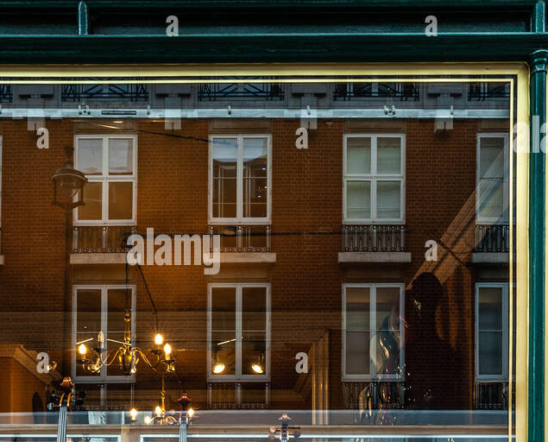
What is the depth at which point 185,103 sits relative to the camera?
557 centimetres

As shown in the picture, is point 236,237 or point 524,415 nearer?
point 524,415

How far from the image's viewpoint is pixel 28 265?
6.09 meters

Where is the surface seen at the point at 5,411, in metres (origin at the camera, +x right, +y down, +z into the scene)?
(-1.73, 1.23, 5.93)

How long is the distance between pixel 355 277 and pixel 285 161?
0.89 metres

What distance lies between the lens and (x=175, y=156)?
5924 millimetres

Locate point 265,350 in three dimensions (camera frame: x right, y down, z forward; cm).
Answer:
(-6, 86, 631)

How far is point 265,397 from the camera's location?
6229mm

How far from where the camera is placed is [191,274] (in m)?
6.33

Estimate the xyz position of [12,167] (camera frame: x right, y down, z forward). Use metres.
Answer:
(-1.64, -0.34, 5.84)

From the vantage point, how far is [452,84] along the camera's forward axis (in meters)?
5.51

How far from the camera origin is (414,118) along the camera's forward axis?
18.7 feet

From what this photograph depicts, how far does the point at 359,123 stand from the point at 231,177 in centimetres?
92

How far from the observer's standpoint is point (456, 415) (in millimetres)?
5713

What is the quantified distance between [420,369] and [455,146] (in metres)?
1.46

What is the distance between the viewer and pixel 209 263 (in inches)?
247

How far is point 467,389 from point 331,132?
1.73 meters

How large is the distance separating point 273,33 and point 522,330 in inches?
83.4

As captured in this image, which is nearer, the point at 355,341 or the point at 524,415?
the point at 524,415

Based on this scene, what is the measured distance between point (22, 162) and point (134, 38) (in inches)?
47.2

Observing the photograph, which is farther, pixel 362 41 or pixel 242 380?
pixel 242 380
